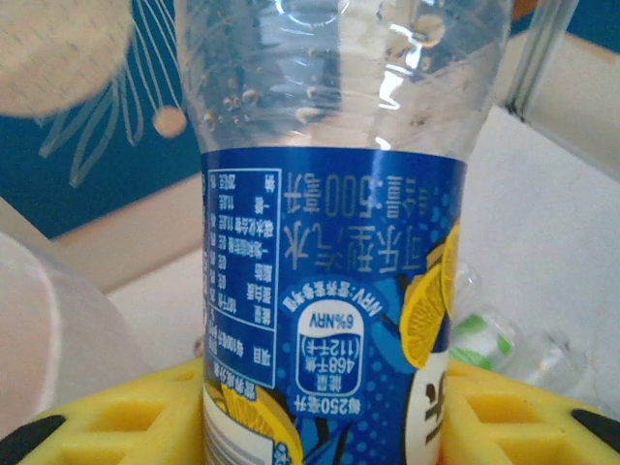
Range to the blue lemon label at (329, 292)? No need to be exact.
About 5 cm.
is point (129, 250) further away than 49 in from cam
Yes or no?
No.
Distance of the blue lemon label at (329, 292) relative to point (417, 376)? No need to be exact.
About 2 cm.
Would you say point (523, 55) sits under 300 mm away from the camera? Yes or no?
No.
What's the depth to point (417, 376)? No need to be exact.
About 6 cm.
